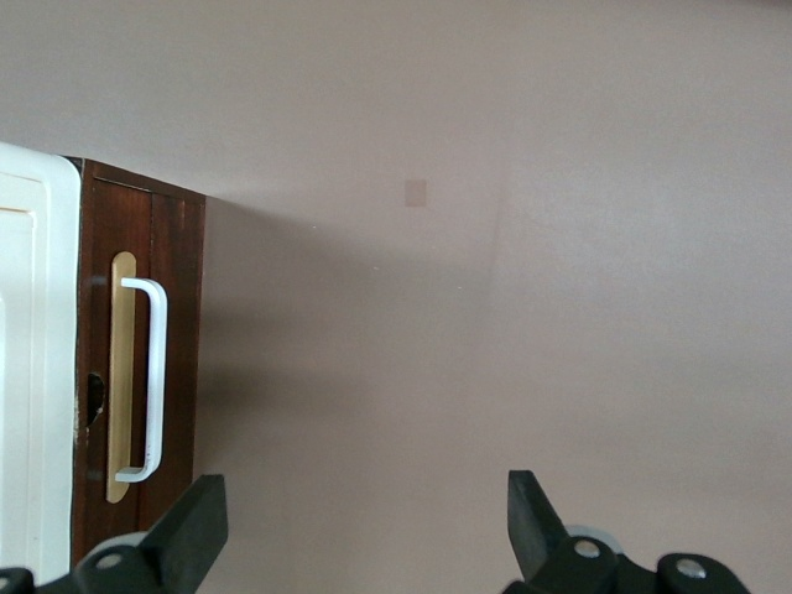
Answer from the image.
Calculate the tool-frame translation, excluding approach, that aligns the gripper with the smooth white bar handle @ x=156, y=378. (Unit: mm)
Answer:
left 185 mm; down 46 mm
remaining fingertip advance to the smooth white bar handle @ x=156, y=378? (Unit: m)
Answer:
0.223 m
